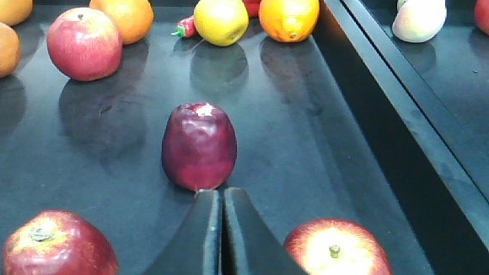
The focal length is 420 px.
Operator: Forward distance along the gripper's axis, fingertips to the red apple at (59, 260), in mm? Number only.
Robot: 118
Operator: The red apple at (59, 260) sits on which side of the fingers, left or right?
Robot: left
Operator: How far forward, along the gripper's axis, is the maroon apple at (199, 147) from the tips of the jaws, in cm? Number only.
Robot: 24.0
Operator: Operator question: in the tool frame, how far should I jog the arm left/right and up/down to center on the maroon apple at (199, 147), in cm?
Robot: 1.4 to the left, 9.0 down
